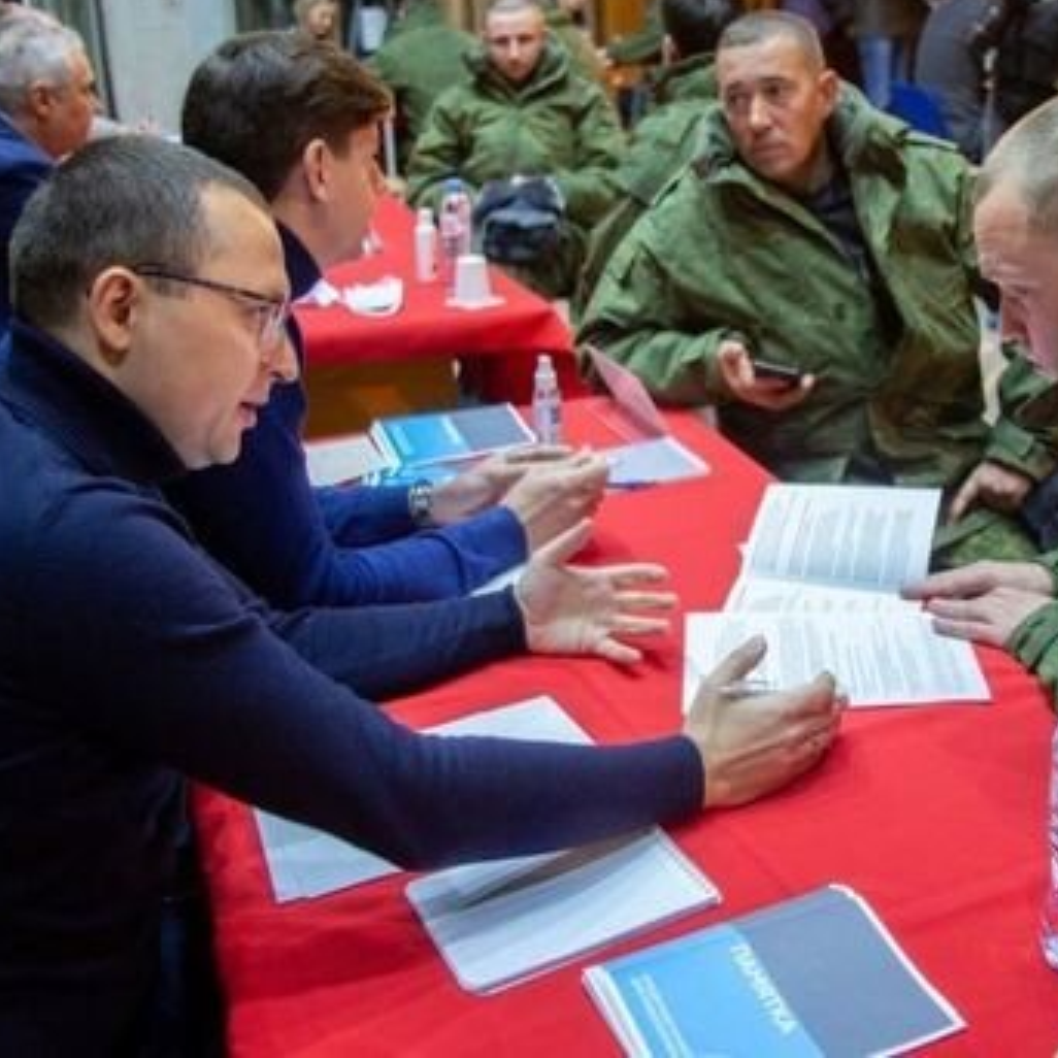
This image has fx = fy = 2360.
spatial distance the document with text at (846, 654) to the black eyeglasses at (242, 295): 0.6 metres.
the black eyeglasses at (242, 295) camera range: 1.7 metres.
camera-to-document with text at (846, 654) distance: 2.0 metres.
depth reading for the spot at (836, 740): 1.9 metres.
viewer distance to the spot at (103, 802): 1.7 metres.
